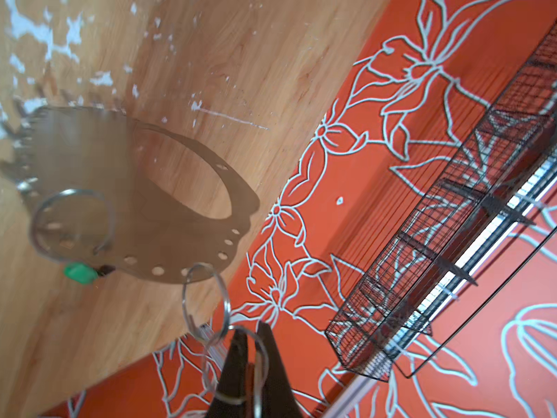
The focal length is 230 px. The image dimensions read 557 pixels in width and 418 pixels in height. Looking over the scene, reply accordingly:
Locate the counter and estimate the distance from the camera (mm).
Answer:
(34, 326), 269 mm

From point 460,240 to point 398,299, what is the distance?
161 millimetres

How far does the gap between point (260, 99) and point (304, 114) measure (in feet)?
0.521

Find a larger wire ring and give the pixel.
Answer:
(34, 224)

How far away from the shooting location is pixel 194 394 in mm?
635

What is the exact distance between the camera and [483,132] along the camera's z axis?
1.591 ft

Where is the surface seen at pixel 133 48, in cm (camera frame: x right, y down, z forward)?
(-13.7, -14.2, 20.4)

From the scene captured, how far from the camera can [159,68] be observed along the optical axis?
0.231 m

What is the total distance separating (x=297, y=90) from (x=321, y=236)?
1.112 feet

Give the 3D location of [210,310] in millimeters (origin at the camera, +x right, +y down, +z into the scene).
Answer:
(-204, 280, 680)

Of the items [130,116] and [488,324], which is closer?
[130,116]

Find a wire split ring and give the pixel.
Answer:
(204, 361)

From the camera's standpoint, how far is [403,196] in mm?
549

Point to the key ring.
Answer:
[228, 307]

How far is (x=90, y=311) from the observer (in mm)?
332

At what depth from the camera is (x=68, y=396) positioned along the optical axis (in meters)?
0.396

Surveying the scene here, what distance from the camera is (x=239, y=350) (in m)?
0.078

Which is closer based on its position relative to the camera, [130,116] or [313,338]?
[130,116]

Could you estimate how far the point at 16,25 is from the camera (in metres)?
0.142

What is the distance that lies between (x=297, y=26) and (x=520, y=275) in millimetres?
543

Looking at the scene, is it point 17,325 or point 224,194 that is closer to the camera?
point 17,325

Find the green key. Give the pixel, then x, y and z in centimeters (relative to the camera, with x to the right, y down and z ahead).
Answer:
(81, 272), at (-26.0, 7.8, 28.1)
